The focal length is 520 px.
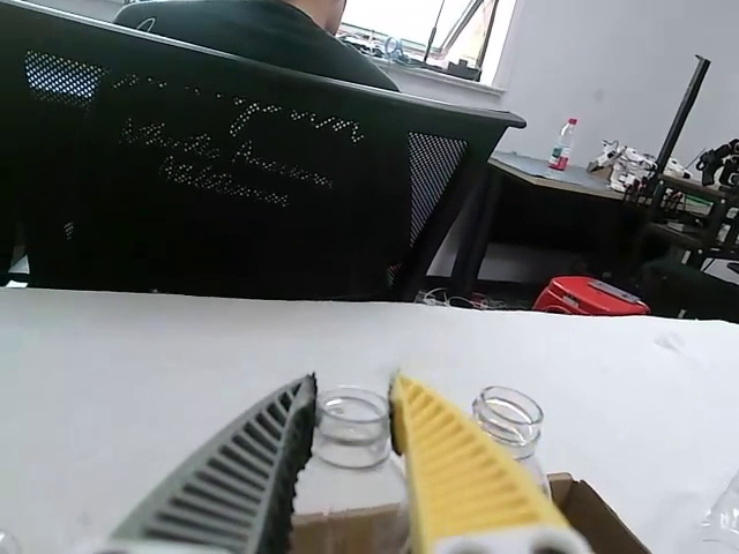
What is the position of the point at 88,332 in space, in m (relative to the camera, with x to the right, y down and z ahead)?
(-0.187, 0.036, 0.345)

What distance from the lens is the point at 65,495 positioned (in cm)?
22.9

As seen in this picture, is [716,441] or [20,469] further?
[716,441]

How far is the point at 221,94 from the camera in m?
0.455

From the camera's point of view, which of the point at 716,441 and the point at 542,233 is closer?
the point at 716,441

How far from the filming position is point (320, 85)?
0.469 metres

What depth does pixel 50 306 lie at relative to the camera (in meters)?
0.367

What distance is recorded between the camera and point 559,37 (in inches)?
78.54

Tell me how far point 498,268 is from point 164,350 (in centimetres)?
184.6

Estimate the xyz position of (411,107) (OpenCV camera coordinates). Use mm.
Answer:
(38, -164, 504)

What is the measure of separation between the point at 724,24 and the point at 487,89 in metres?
1.011

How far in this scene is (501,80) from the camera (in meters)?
2.022

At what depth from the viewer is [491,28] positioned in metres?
2.016

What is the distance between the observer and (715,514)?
26.9 centimetres

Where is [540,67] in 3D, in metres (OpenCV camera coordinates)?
(0.655, -0.816, 2.026)

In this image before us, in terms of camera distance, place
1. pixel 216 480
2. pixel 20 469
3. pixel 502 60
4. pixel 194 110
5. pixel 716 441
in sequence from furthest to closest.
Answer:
pixel 502 60, pixel 194 110, pixel 716 441, pixel 20 469, pixel 216 480

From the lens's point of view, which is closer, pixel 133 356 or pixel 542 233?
pixel 133 356

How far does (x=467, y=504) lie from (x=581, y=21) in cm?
229.0

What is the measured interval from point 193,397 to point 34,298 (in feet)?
0.548

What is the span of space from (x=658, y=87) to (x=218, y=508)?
2.508 m

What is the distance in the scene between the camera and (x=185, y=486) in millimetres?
87

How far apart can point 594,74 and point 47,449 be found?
2275 mm

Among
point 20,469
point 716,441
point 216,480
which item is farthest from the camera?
point 716,441
